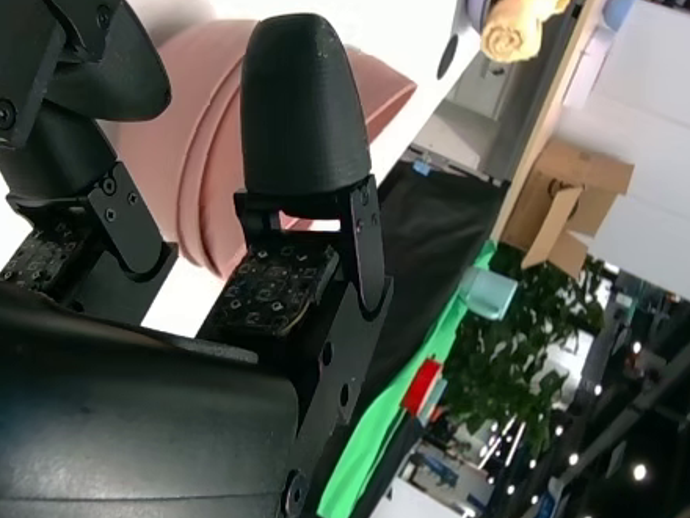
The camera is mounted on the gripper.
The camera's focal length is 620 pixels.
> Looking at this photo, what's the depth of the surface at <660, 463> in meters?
The surface at <660, 463> sits about 5.2 m away.
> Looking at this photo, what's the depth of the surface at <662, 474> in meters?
The surface at <662, 474> sits about 5.2 m away.
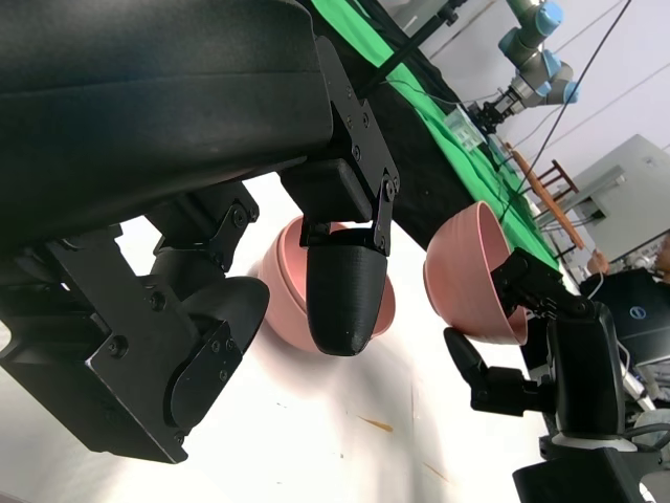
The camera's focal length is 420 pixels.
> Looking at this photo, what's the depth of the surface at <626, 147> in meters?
The surface at <626, 147> sits about 1.6 m away.
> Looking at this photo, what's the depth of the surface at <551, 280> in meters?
The surface at <551, 280> sits about 0.3 m away.
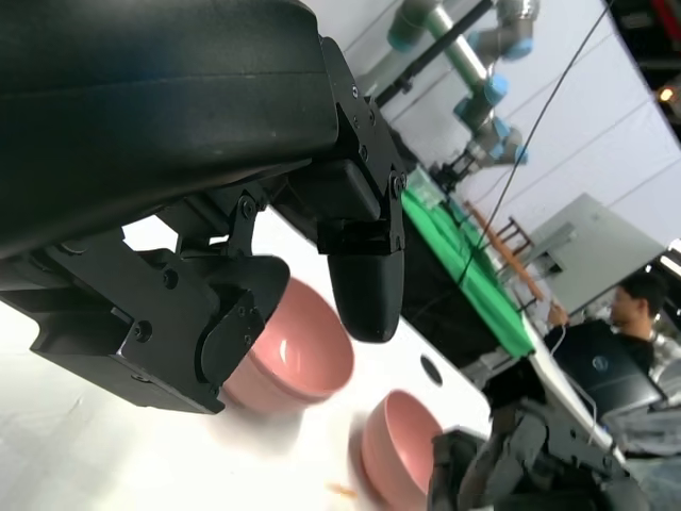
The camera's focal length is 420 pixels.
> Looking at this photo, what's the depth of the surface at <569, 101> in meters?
The surface at <569, 101> sits about 2.0 m away.
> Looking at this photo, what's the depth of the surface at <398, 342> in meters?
The surface at <398, 342> sits about 0.7 m away.
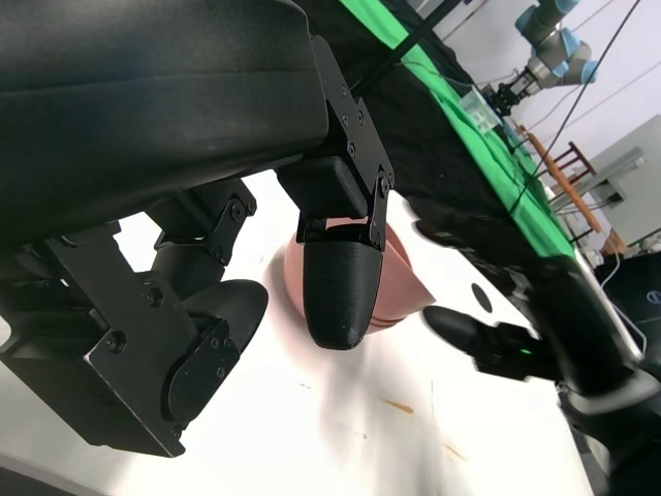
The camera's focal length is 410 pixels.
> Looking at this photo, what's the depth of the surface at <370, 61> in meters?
The surface at <370, 61> sits about 0.9 m away.
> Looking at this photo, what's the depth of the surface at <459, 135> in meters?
The surface at <459, 135> sits about 0.9 m away.
